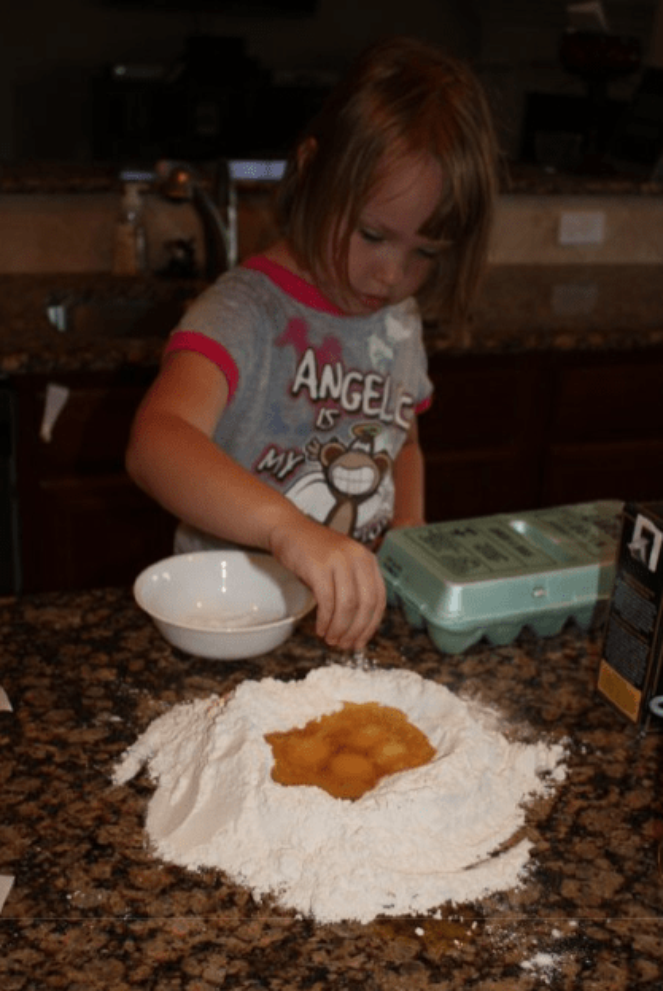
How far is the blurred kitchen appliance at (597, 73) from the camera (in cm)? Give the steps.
Opposite edges: (571, 31), (599, 168)
Actual span ≈ 33.4 cm
Span in the image = √((599 − 571)² + (168 − 31)²) = 140 px
Focal length ≈ 1130 px
Distance from the camera = focal length × actual span ÷ span in the image = 1130 × 33.4 ÷ 140 = 269.6 cm
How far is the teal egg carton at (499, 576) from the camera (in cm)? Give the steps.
Opposite edges: (387, 593), (616, 561)
Actual span ≈ 21.7 cm
Span in the image = √((616 − 387)² + (593 − 561)²) = 231 px
Distance from the camera = focal length × actual span ÷ span in the image = 1130 × 21.7 ÷ 231 = 106.2 cm
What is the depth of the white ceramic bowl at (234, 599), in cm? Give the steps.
Opposite edges: (135, 600), (314, 601)
Actual span ≈ 17.0 cm
Span in the image = √((314 − 135)² + (601 − 600)²) = 179 px
Distance from the camera = focal length × actual span ÷ span in the image = 1130 × 17.0 ÷ 179 = 107.3 cm
